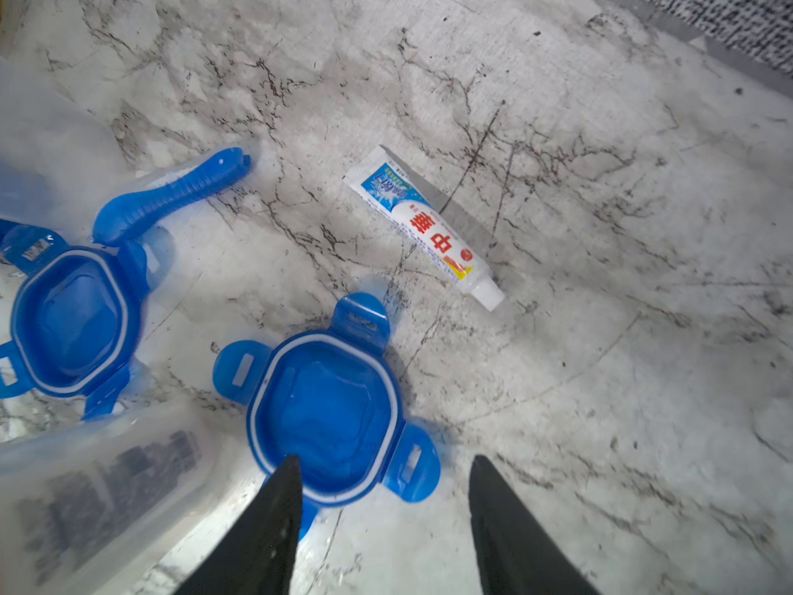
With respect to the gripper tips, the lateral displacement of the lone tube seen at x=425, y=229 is 0.019 m right.
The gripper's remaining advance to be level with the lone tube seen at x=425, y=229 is 0.107 m.
